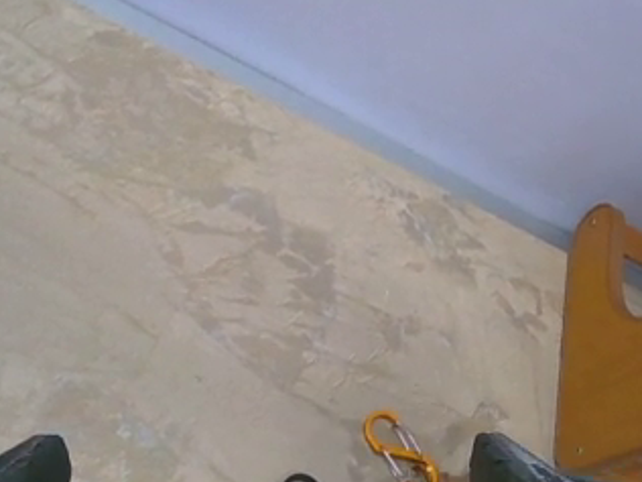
<question>What's the range from the camera to the spot at x=84, y=196?</question>
<answer>16.0 inches</answer>
<question>What's the range from the camera to the spot at x=57, y=397?</question>
<answer>13.8 inches</answer>
<question>What's the range from the camera to the spot at x=618, y=476?</question>
<answer>17.2 inches</answer>
<question>What's the range from the camera to the spot at x=618, y=271?</question>
<answer>19.6 inches</answer>
<question>What's the range from the camera to the spot at x=297, y=17?</question>
<answer>19.3 inches</answer>
<question>What's the range from the camera to the spot at x=313, y=230?</question>
<answer>18.2 inches</answer>
<question>Work out how far the spot at x=57, y=397 is from the spot at x=573, y=31.</question>
<answer>13.3 inches</answer>
<question>What's the depth of the spot at x=573, y=31 in this frame?</question>
<answer>18.0 inches</answer>
